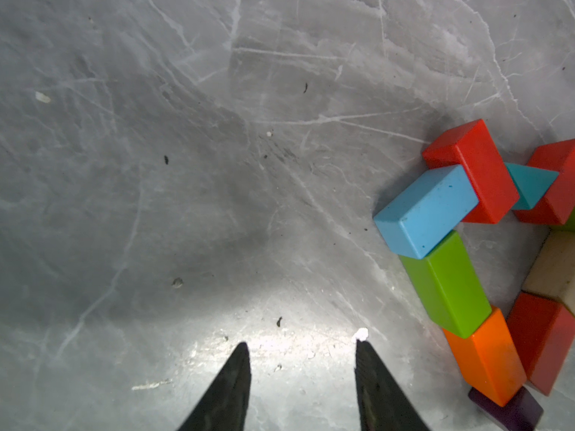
fingertip approach distance the teal block @ <532, 180>: 0.104 metres
lateral move to align with the green block @ <443, 275>: right 0.082 metres
left-right and up-down from the tool axis to the teal block @ <532, 180>: right 0.157 metres; up 0.027 metres
tool tip to the green block @ <443, 275> along axis: 0.060 metres
the red rectangular wooden block @ <542, 325> side relative to gripper (left/right): right
the red rectangular wooden block @ <542, 325> ahead of fingertips along the approach axis: 0.072 metres
